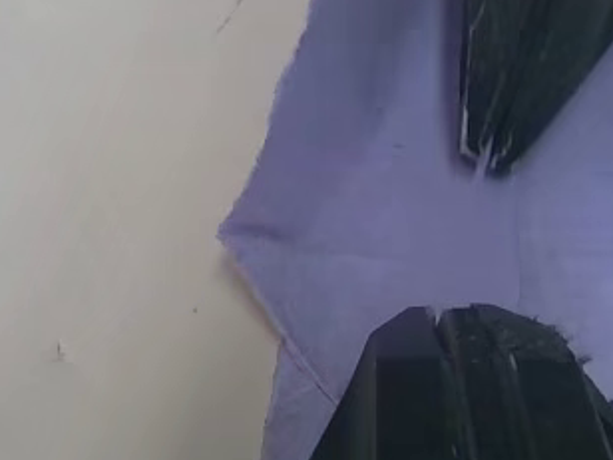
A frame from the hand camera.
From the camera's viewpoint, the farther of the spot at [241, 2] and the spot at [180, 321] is the spot at [241, 2].
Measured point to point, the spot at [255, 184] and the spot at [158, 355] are 27 millimeters apart.
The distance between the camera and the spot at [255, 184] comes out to 114 millimeters.
